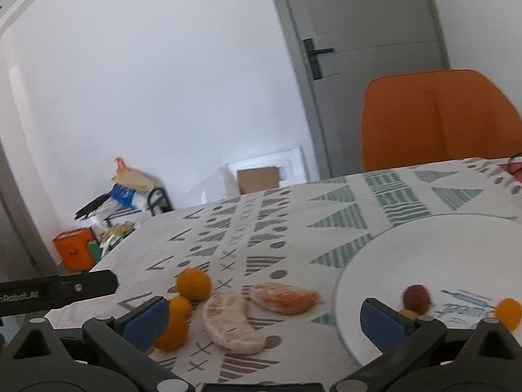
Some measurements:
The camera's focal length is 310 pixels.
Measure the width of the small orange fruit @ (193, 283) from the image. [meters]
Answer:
About 0.038 m.
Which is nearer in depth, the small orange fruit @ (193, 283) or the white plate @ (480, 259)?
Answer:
The white plate.
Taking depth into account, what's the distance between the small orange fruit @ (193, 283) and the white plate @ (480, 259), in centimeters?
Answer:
About 28.4 cm.
